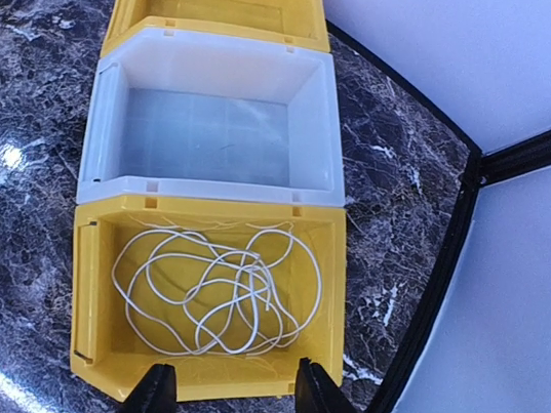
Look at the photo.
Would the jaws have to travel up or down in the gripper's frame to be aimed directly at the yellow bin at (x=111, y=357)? Down.
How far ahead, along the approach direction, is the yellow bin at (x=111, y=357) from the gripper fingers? 9 centimetres.
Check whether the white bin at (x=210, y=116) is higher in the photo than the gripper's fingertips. Yes.
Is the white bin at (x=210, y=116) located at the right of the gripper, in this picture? No.
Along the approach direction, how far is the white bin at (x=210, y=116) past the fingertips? 24 centimetres.
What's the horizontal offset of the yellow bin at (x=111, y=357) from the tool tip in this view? Left: 9 centimetres.
